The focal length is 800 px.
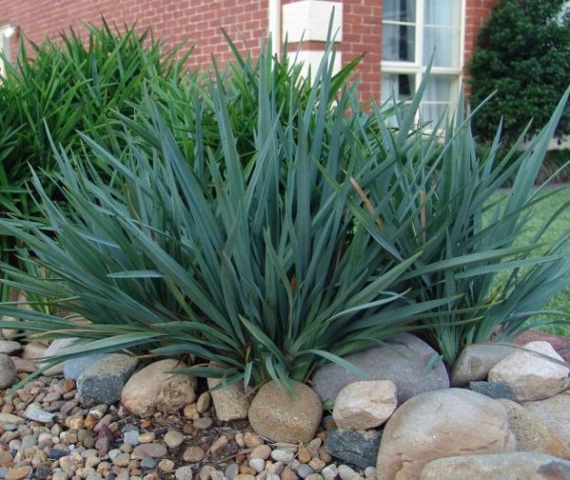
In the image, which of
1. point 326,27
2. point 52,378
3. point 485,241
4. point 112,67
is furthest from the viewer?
point 326,27

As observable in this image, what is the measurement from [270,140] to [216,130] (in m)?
0.93

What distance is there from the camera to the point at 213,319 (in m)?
2.49

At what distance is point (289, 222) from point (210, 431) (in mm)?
765

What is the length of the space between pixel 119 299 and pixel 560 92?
816 cm

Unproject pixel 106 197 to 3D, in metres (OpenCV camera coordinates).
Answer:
(-0.60, -0.14, 2.71)

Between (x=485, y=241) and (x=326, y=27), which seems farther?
(x=326, y=27)

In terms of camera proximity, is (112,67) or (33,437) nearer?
(33,437)

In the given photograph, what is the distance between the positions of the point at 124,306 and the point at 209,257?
12.9 inches

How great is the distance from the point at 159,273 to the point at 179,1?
27.0 ft

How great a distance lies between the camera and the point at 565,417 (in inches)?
98.7

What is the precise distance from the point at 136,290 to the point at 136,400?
0.37m

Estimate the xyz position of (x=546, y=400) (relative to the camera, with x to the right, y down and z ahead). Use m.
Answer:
(0.85, 0.52, 2.60)

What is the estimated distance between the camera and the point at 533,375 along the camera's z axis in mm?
2553

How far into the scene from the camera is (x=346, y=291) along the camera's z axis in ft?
7.79

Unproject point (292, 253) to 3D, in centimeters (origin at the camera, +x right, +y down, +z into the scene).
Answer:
(2, 4, 243)

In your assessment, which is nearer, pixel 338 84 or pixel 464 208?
pixel 464 208

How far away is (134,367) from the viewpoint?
2875 millimetres

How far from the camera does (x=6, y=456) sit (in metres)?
2.62

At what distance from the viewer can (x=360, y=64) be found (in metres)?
8.55

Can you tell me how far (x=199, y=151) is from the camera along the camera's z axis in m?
2.79

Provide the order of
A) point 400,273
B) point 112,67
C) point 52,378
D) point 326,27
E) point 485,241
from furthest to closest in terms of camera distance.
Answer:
point 326,27 → point 112,67 → point 52,378 → point 485,241 → point 400,273

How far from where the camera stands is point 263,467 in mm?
2395
